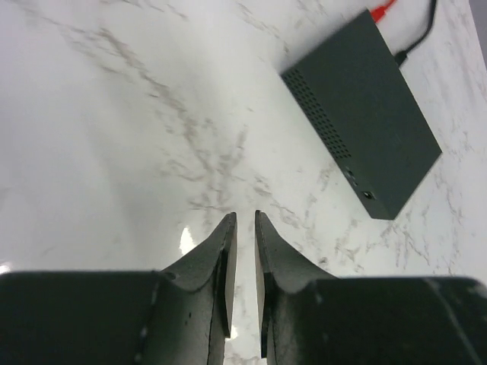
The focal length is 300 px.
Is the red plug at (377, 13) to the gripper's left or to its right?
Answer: right
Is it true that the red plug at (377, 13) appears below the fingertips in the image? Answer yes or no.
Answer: No.
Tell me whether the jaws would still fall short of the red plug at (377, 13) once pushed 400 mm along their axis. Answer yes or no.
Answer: no
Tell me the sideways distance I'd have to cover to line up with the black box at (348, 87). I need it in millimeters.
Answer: About 84 mm right, I think.
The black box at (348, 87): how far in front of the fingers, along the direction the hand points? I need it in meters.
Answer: 0.13 m ahead.
